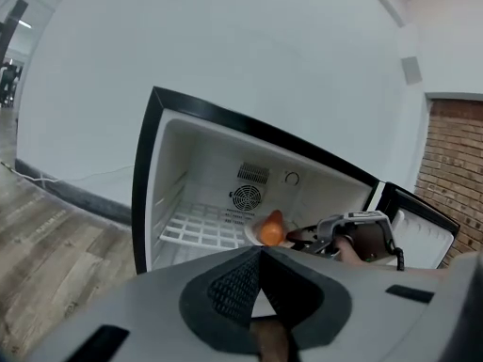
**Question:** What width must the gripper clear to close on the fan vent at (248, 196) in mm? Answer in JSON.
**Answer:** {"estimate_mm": 85}

